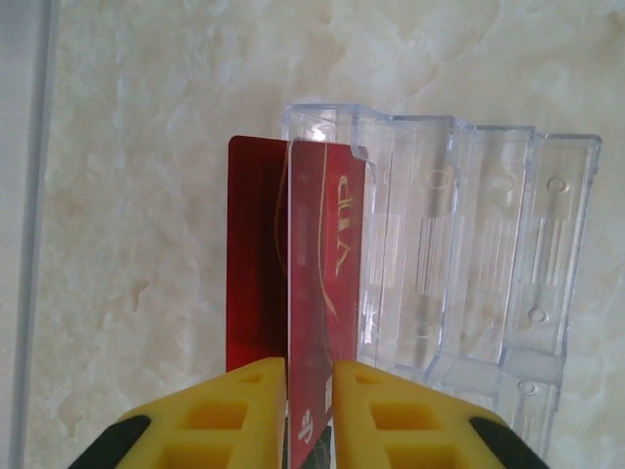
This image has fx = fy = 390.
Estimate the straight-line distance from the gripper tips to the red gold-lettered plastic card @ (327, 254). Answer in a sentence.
The red gold-lettered plastic card @ (327, 254) is located 1.5 inches from the end effector's fingertips.

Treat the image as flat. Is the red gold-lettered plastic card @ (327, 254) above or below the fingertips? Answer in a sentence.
The red gold-lettered plastic card @ (327, 254) appears above the fingertips in the image.

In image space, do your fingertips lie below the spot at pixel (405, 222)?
Yes.

